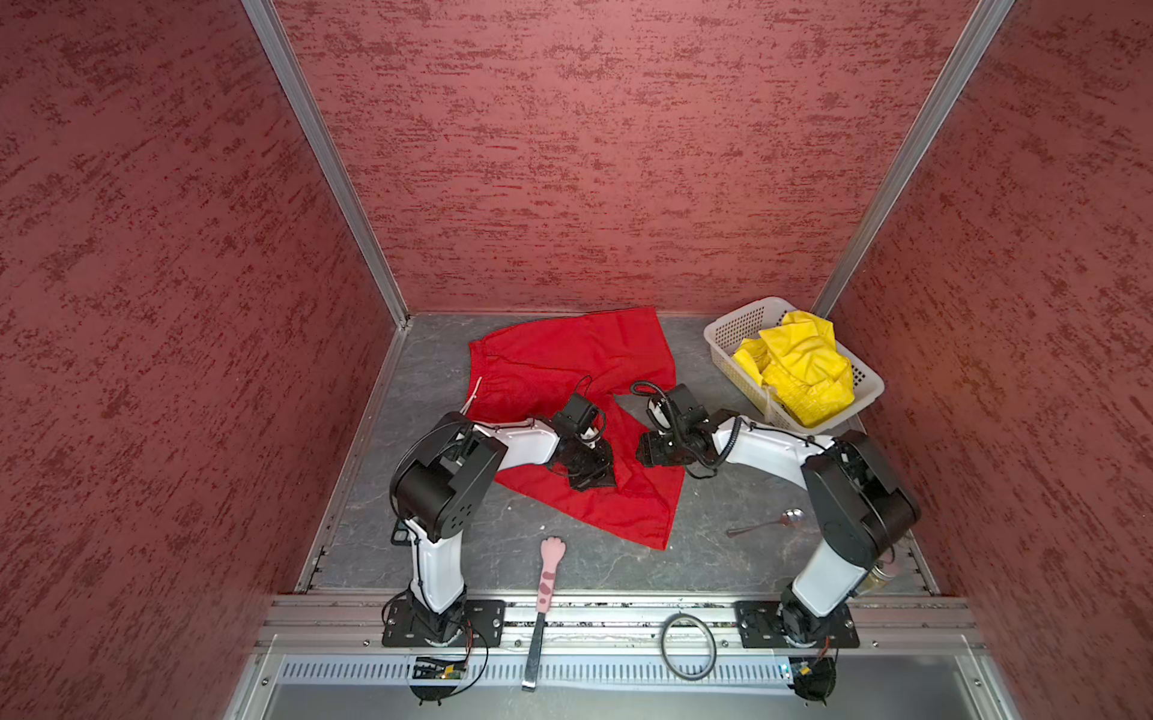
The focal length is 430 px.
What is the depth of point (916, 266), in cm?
90.9
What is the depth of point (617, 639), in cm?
74.2
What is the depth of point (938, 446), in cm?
84.3
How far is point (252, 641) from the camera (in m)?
0.73
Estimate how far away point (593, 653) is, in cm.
73.5
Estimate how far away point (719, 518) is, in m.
0.88
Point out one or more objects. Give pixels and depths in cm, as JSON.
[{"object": "black rubber ring", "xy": [711, 640], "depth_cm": 72.8}, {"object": "pink cat-paw handled knife", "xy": [552, 549], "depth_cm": 81.3}]
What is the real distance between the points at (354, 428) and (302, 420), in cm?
20.5
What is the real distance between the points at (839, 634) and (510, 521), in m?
0.62
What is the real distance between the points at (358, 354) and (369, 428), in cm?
18.1
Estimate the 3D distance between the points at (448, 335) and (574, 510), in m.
0.61
